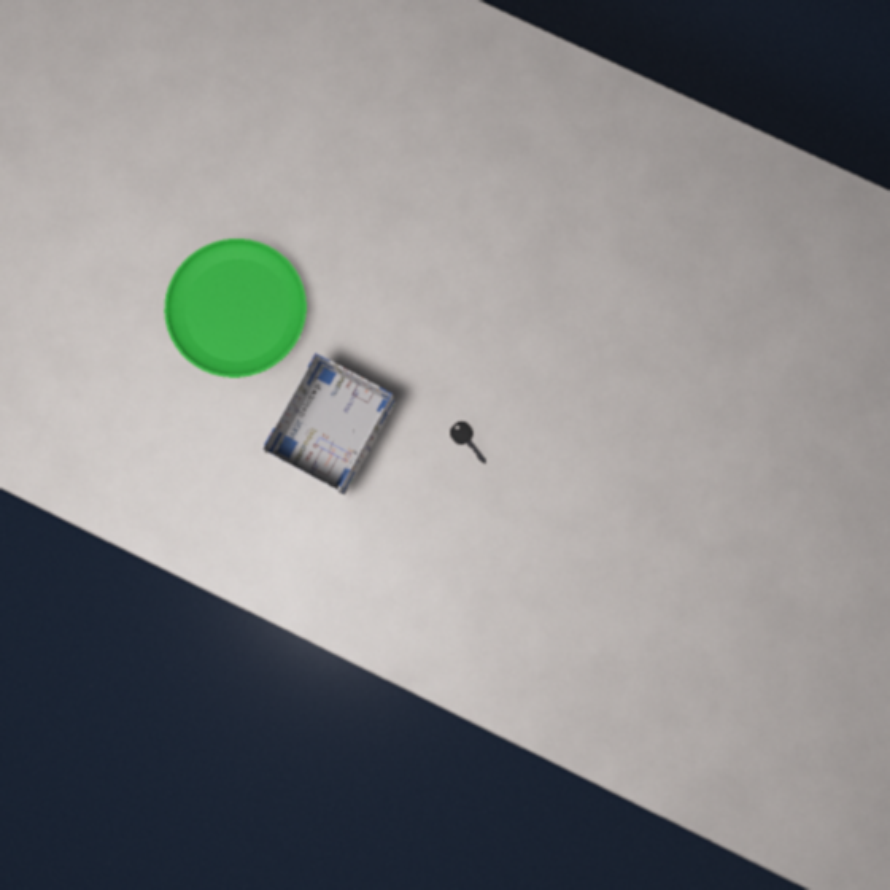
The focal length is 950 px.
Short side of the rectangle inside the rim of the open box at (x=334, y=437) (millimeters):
89
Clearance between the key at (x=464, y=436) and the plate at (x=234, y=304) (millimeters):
196
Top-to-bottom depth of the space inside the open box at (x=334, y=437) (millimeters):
70
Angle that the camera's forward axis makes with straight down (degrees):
6
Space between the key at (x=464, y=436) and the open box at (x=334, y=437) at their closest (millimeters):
68
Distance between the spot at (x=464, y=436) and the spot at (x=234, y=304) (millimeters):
299
